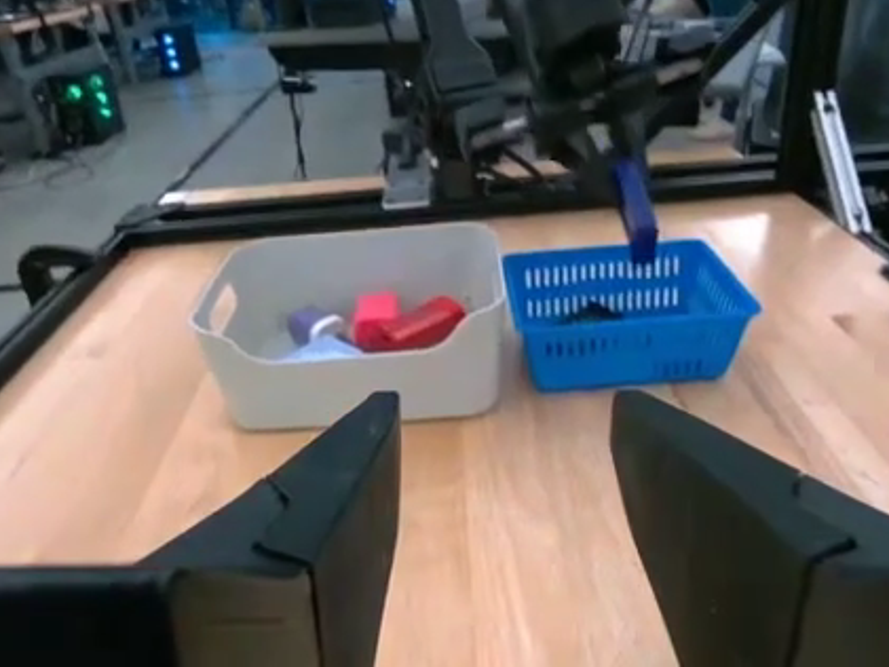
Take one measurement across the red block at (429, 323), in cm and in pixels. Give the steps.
Physical span ≈ 6.3 cm
Edges: (378, 348), (462, 308)
Span in pixels = √((462 − 378)² + (348 − 308)²) = 93 px
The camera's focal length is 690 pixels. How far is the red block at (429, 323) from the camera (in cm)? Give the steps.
Distance = focal length × physical span ÷ span in pixels = 690 × 6.3 ÷ 93 = 46.7 cm
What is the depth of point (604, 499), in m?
0.37
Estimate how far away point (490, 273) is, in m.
0.49
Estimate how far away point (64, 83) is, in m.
4.24
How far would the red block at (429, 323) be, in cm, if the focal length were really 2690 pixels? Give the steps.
Distance = focal length × physical span ÷ span in pixels = 2690 × 6.3 ÷ 93 = 182.2 cm
